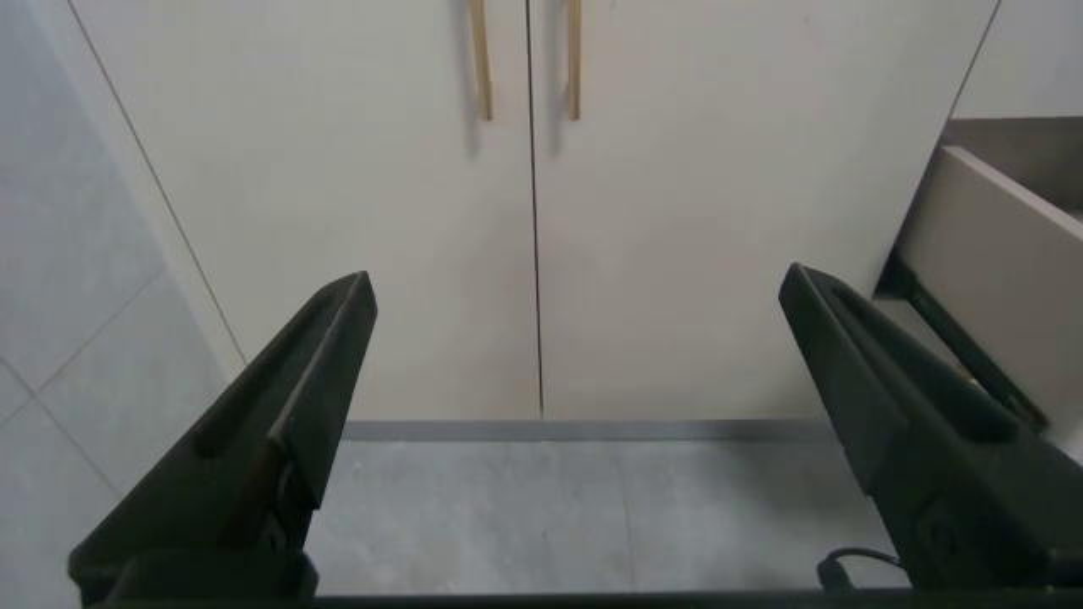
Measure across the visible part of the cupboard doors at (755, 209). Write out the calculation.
Physical span ≈ 39.3 cm
Endpoints: (537, 209), (906, 209)
Span in the image = 906 − 537 = 369 px
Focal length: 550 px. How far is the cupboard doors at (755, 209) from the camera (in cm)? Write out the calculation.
Distance = focal length × physical span ÷ span in the image = 550 × 39.3 ÷ 369 = 58.6 cm
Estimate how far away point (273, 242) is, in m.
0.62
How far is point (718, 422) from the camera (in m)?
0.86
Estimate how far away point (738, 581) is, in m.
0.72
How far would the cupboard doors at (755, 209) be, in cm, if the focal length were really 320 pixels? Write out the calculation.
Distance = focal length × physical span ÷ span in the image = 320 × 39.3 ÷ 369 = 34.1 cm
